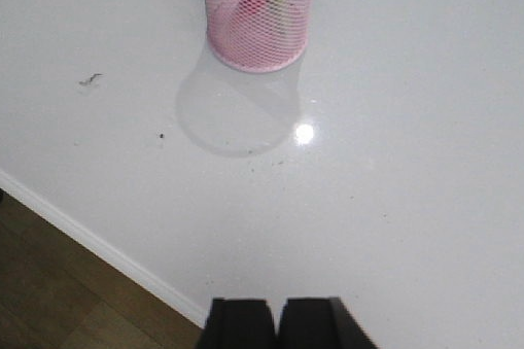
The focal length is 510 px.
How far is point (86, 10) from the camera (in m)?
0.414
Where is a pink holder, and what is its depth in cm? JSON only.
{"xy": [256, 3], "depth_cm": 33.2}
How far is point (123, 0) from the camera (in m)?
0.420
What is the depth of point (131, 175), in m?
0.351
